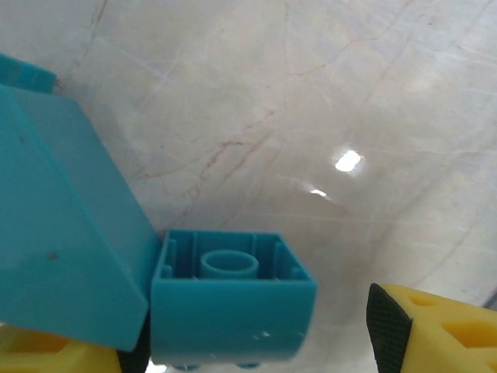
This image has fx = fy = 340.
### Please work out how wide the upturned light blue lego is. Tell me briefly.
It's about 3.1 cm across.

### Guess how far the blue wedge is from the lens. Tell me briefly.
Estimated at 5.6 cm.

